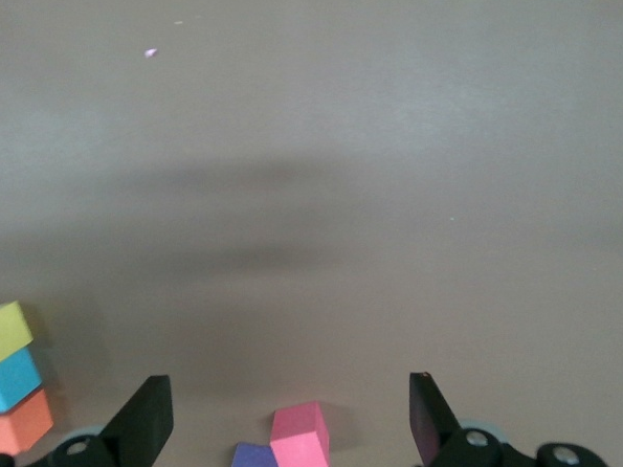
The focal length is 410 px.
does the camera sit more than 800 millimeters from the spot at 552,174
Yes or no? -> no
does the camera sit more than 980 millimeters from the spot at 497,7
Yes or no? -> no
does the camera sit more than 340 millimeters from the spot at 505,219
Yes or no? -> yes
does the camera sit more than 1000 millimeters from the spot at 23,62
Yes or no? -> no
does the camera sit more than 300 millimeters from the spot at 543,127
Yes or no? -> yes
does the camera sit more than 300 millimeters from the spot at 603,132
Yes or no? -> yes
